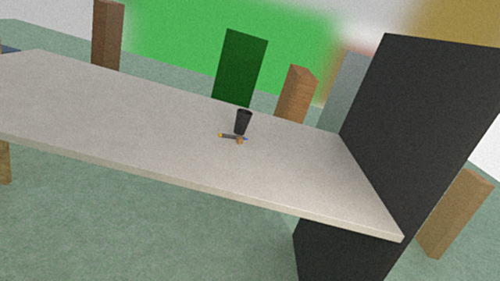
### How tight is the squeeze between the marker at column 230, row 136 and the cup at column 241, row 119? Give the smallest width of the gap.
3.6 cm

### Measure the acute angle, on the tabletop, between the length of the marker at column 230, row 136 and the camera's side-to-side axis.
14°

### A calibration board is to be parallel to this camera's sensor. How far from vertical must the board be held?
24°

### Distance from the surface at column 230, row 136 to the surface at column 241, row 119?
9.5 cm

